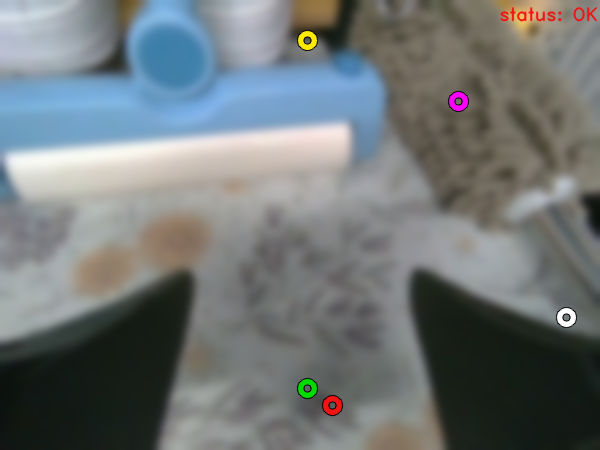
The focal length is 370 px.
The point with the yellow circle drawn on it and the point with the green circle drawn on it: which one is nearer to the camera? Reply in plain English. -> The closer one is the point with the green circle drawn on it.
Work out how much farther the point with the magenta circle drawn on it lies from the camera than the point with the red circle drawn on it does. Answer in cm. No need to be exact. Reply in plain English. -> By about 4 centimetres.
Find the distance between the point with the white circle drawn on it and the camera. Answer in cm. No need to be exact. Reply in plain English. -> Around 20 centimetres.
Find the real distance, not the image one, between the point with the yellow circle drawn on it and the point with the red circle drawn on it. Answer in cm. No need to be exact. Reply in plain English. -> It's about 27 centimetres.
